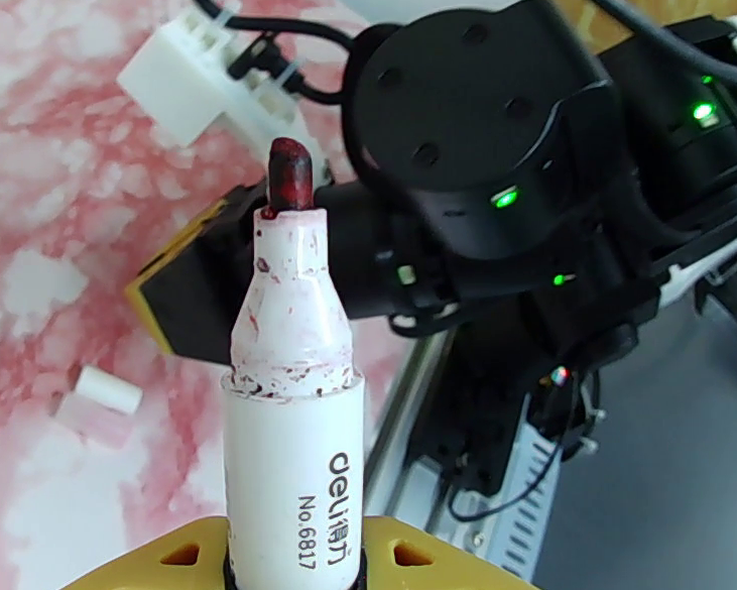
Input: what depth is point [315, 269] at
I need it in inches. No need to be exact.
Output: 3 in
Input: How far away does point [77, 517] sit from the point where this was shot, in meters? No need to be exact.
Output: 0.28 m
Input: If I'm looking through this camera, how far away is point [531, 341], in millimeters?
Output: 411 mm
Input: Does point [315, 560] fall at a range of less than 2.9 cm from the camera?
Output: nope
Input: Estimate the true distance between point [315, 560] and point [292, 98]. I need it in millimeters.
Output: 203 mm
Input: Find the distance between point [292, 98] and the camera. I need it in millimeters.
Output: 246 mm
